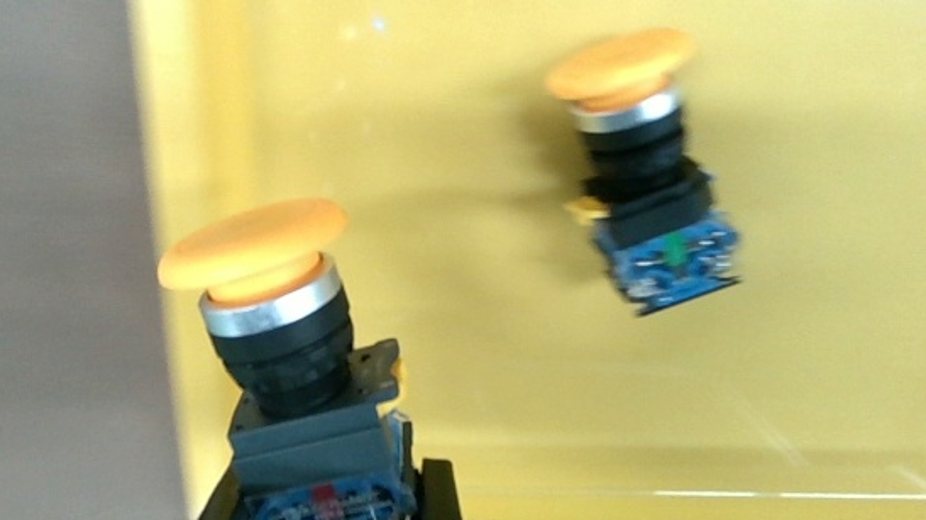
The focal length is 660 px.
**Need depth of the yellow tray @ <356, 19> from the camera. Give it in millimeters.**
197 millimeters.

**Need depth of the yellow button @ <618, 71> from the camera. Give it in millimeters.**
178 millimeters.

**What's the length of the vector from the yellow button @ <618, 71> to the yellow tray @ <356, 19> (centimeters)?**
7.8 centimeters.

